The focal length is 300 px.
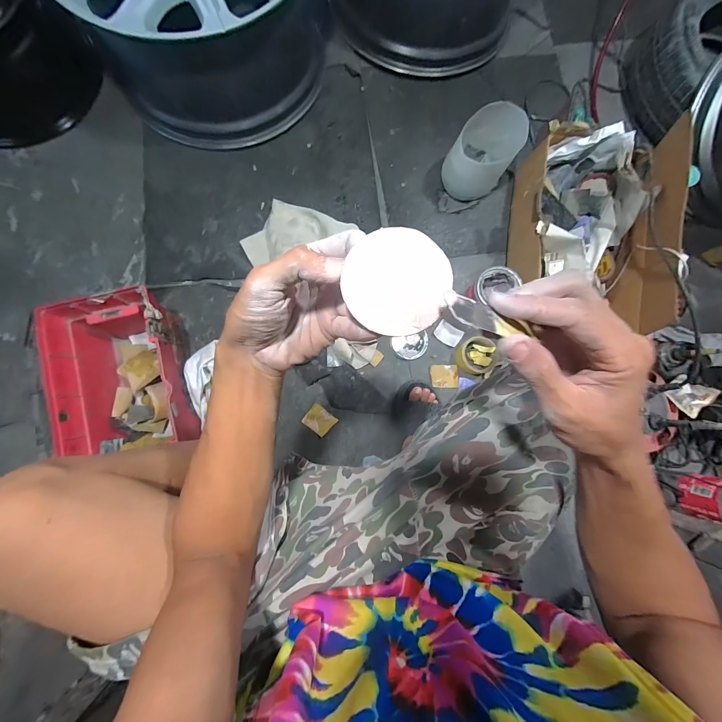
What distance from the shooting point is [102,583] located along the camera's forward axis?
27.7 centimetres

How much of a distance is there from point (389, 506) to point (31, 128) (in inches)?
48.97

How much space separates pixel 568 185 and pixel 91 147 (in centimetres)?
123.5

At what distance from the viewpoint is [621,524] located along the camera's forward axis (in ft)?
0.84

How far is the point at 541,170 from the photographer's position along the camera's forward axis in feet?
2.37

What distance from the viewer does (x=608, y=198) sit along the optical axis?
2.574 ft

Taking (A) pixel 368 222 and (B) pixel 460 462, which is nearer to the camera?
(B) pixel 460 462

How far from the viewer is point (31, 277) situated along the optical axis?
74.5 centimetres

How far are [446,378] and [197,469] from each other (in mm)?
605

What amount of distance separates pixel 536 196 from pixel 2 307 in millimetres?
1294

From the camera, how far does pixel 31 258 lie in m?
0.74

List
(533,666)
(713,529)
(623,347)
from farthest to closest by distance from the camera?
(713,529)
(533,666)
(623,347)

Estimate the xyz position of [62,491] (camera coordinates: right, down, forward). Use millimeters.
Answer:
(-270, 119, 275)

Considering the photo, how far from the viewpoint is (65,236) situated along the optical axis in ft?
2.50

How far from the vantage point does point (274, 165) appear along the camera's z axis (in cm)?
81.3

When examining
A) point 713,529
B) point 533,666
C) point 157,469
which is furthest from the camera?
point 713,529

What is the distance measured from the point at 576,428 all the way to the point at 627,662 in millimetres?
200

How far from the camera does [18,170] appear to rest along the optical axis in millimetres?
779

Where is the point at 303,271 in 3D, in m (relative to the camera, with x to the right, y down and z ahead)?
(-0.035, -0.054, 0.184)

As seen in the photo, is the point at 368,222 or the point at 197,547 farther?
the point at 368,222

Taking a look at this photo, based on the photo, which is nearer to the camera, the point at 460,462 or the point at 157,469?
the point at 460,462

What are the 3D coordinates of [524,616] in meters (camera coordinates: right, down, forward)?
(0.168, 0.262, 0.311)

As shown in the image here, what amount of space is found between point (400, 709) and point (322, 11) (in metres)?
1.48
